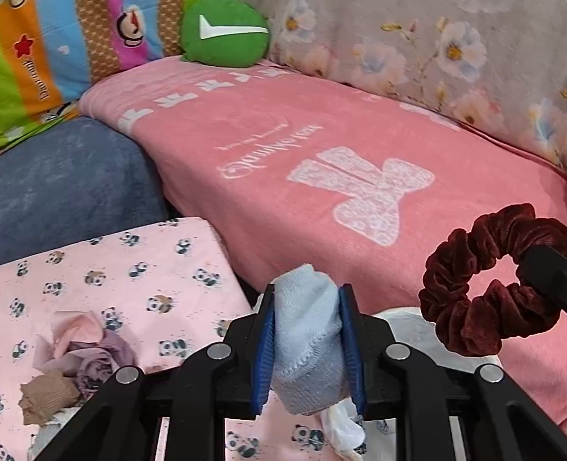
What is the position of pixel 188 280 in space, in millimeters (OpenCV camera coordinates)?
(-131, 69, 410)

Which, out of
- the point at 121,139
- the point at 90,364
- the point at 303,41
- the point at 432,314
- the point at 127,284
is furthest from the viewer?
the point at 303,41

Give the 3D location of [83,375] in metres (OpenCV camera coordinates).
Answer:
(-0.213, 0.154, 0.250)

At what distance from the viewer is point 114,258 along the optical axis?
0.42 metres

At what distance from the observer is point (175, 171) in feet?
2.00

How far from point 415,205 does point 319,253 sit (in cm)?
20.1

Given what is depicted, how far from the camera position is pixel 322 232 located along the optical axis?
0.45 metres

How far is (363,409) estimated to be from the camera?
0.215ft

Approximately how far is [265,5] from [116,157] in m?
0.82

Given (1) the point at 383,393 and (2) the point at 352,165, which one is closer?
(1) the point at 383,393

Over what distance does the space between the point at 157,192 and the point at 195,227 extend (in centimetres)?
35.4

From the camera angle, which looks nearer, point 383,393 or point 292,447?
point 383,393

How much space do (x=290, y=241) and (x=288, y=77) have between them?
72.2 centimetres

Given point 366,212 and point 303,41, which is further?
point 303,41

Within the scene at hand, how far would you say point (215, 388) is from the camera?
71mm

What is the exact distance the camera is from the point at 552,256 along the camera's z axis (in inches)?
3.56

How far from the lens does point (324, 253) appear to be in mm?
447

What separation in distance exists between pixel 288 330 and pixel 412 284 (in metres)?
0.34

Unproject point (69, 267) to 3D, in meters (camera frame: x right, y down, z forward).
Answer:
(-0.332, 0.060, 0.391)

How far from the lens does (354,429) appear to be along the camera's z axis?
10.42 inches

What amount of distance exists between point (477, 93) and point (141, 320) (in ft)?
3.17

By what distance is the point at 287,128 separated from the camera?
2.195ft

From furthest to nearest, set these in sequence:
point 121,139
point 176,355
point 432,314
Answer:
point 121,139
point 176,355
point 432,314
